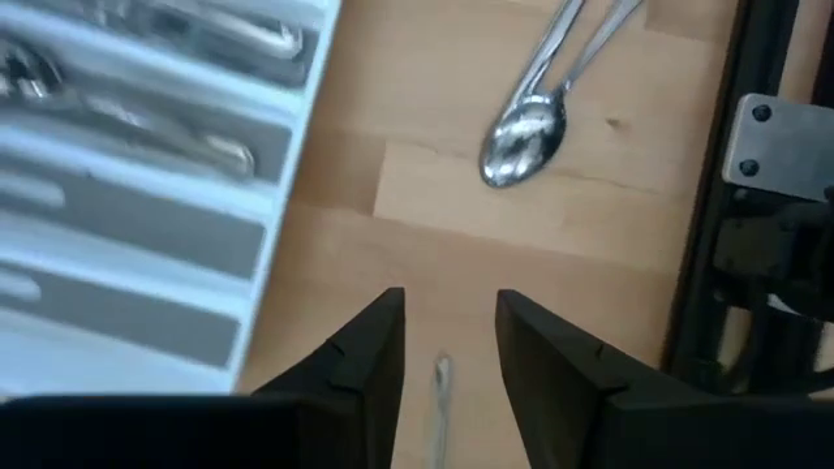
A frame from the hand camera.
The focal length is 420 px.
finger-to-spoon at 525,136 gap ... 16.6 cm
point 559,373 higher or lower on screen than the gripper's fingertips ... Lower
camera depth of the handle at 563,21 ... 25.0 cm
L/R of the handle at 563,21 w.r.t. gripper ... Right
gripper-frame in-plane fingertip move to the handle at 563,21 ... Right: 7.7 cm, up: 8.6 cm
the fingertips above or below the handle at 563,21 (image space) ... Below
